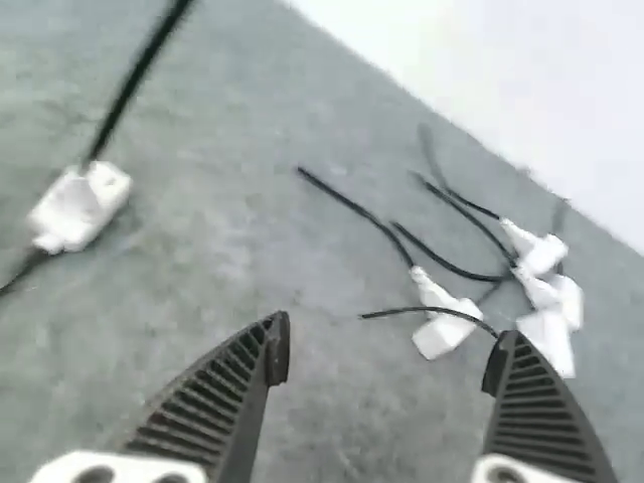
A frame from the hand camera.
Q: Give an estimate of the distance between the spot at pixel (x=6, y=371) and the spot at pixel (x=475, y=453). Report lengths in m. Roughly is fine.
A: Roughly 0.27m.
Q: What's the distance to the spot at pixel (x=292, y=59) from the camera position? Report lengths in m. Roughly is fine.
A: It's roughly 0.42m from the lens.
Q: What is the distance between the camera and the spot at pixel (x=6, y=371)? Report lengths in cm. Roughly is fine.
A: About 21cm.
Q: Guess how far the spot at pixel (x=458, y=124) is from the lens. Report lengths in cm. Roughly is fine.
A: 49cm from the camera.
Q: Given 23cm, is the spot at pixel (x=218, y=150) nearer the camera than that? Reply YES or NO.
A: NO
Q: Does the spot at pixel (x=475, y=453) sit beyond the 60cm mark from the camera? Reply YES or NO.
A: NO
